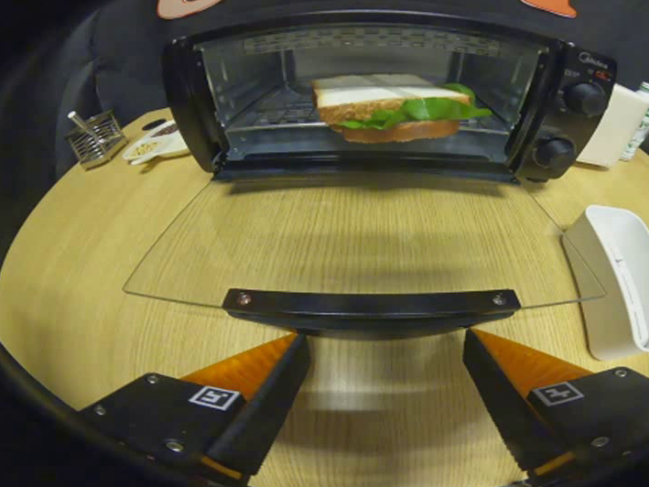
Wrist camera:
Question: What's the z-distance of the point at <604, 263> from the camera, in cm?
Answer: approximately 14.2 centimeters

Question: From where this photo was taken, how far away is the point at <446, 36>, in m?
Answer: approximately 0.176 meters

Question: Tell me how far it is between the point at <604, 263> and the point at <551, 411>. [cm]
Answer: approximately 16.3 centimeters

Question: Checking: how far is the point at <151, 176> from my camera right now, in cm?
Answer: approximately 34.8 centimeters

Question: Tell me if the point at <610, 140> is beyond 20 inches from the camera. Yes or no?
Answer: no

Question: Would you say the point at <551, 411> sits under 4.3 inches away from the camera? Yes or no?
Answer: yes

